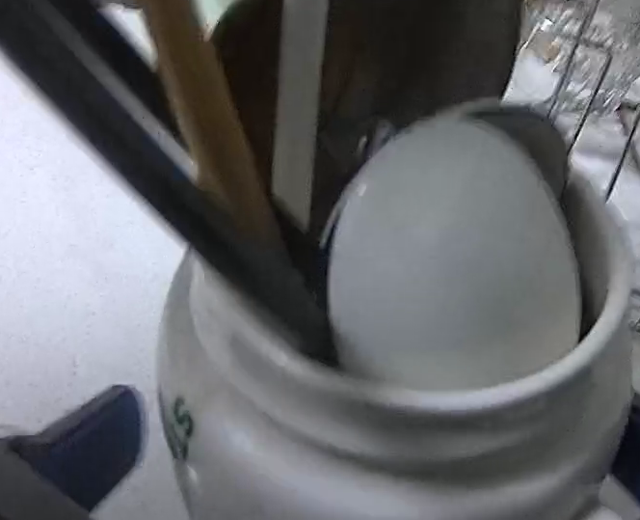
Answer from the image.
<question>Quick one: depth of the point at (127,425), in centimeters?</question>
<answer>11.8 centimeters</answer>
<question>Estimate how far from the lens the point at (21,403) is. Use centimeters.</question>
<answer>22.4 centimeters</answer>
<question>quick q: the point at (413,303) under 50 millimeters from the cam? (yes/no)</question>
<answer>No</answer>
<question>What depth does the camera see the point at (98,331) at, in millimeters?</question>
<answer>249 millimeters</answer>
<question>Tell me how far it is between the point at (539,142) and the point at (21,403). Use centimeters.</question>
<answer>19.7 centimeters</answer>
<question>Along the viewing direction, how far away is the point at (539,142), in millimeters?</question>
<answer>94 millimeters</answer>
